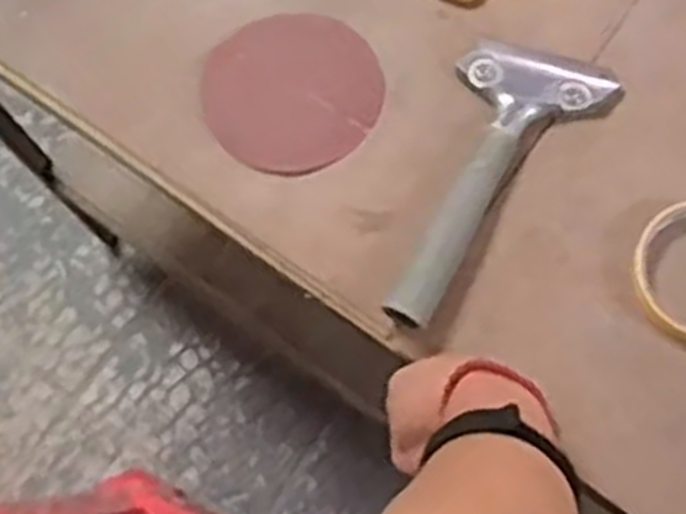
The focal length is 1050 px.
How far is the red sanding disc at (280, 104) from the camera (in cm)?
69.1
